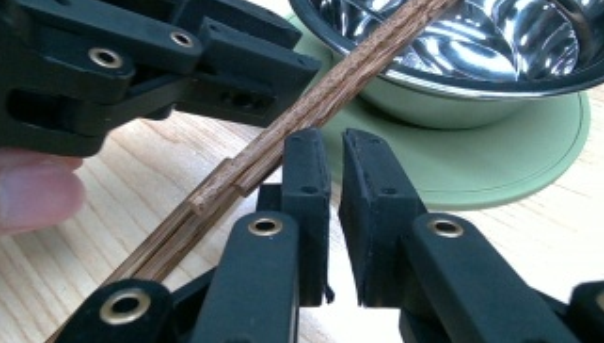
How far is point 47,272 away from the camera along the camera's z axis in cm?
14.2

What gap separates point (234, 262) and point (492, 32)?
0.626ft

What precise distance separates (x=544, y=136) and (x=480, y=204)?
50 millimetres

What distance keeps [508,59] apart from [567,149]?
0.161ft

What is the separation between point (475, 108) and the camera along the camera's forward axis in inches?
6.00

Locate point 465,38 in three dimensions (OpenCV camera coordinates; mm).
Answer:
(81, -65, 198)

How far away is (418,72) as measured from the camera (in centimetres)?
13.0

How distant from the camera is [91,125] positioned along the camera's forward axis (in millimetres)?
80

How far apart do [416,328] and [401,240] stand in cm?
1.5

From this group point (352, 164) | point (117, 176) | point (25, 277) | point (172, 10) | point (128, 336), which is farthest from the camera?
point (117, 176)

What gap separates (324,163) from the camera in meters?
0.083

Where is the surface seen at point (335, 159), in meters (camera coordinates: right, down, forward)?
(0.014, -0.005, 0.168)

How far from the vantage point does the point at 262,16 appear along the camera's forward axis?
123mm

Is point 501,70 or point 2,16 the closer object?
point 2,16

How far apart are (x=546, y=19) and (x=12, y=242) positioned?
0.240 metres

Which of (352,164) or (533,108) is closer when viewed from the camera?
(352,164)

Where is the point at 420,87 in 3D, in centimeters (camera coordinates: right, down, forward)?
(3.8, -2.7, 12.9)

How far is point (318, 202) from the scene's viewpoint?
0.072 meters

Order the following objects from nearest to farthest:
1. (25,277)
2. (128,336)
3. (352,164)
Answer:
(128,336) → (352,164) → (25,277)

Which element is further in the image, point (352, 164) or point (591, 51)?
point (591, 51)

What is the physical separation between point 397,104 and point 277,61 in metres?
0.070

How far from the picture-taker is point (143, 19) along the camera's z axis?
8.6 cm

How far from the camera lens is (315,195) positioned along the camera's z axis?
0.237 feet
